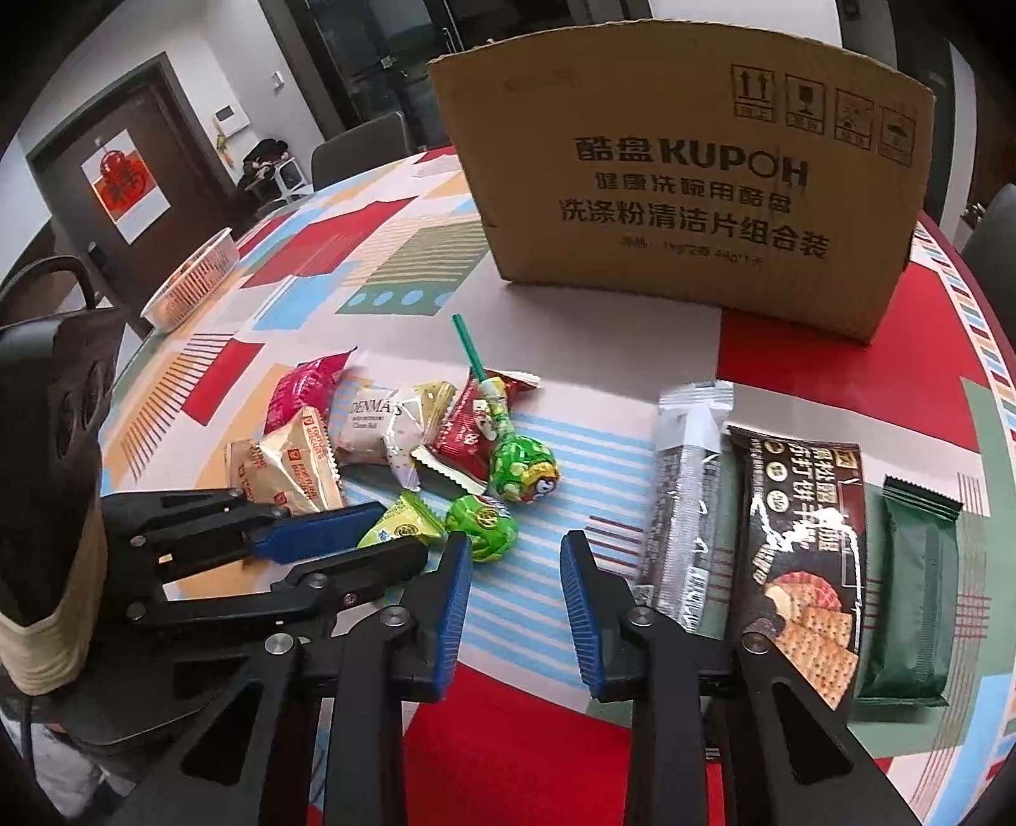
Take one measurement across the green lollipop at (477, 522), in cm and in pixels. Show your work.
Actual size ≈ 2.5 cm
Edge pixels: (456, 499), (506, 553)
Apparent size = √((506 - 456)² + (553 - 499)²) = 74 px
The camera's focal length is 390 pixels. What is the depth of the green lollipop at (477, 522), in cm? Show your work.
Distance = focal length · actual size / apparent size = 390 · 2.5 / 74 = 13.2 cm
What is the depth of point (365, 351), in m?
0.24
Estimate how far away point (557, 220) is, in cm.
17.9
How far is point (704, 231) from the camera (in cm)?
14.8
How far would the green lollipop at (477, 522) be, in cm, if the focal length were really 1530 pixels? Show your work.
Distance = focal length · actual size / apparent size = 1530 · 2.5 / 74 = 51.7 cm
